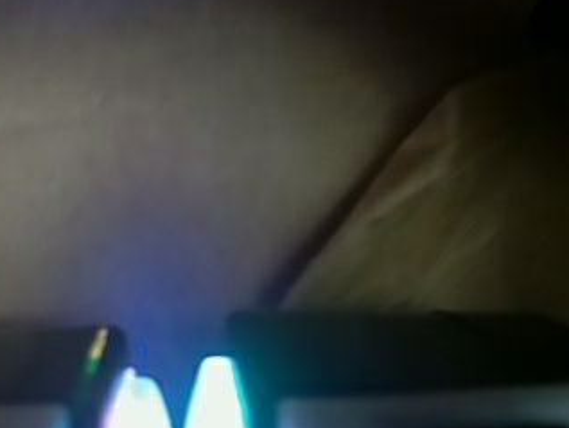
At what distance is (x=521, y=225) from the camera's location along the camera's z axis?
0.093m

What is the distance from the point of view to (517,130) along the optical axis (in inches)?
3.54

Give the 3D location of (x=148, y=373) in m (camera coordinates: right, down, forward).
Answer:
(-0.018, 0.021, 0.079)

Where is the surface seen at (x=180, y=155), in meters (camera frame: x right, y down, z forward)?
(-0.013, -0.008, 0.077)

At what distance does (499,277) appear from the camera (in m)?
0.094

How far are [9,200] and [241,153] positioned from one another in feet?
0.102

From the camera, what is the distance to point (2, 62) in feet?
0.222

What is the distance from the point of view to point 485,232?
0.092 m

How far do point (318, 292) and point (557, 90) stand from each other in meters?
0.044

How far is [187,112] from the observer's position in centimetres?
7.7

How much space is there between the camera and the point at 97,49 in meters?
0.071

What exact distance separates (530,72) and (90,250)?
66mm

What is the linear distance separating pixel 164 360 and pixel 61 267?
19 millimetres

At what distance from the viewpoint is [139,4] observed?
0.071 metres

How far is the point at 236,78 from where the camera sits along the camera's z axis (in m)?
0.079

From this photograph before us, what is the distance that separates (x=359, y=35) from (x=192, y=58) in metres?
0.023

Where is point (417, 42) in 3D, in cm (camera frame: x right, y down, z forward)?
(1.8, -2.4, 8.5)
